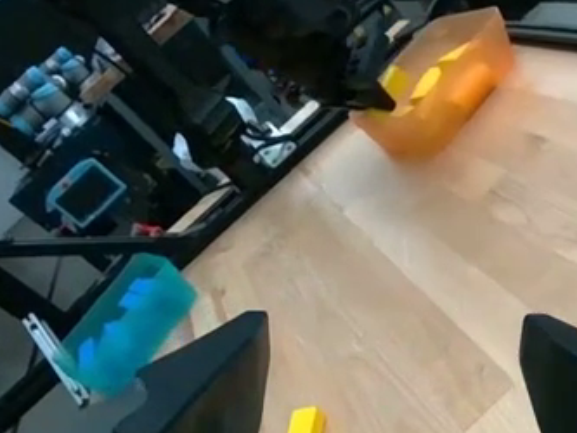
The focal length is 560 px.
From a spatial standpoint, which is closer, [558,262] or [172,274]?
[558,262]

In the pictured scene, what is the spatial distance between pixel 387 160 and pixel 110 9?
37.6 centimetres

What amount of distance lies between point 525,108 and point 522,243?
0.638ft

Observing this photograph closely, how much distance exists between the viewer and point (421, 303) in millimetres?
472

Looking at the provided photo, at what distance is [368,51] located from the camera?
558 millimetres

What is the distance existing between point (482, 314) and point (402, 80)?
39.3 cm

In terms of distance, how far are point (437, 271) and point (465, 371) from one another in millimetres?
114

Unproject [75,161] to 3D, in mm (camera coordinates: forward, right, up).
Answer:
(2706, -973, 249)

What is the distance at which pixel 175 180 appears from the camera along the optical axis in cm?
317.9

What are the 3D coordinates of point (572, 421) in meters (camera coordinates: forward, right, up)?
(0.081, 0.044, -0.032)

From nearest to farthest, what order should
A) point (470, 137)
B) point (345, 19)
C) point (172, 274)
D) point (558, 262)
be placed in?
1. point (558, 262)
2. point (345, 19)
3. point (470, 137)
4. point (172, 274)

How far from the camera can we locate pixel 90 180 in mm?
2735

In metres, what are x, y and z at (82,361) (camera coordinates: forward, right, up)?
(0.756, -0.267, -0.190)

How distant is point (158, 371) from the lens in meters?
0.08

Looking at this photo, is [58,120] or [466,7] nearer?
[466,7]

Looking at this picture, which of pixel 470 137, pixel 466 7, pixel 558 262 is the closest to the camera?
pixel 558 262

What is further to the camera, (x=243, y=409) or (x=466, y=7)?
(x=466, y=7)

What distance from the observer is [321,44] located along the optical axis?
1.884ft

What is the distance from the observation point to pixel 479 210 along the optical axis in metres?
0.51

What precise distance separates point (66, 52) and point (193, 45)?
1003 mm

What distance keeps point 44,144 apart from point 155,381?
2913 millimetres

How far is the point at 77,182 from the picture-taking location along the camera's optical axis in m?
2.71

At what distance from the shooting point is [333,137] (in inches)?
33.44
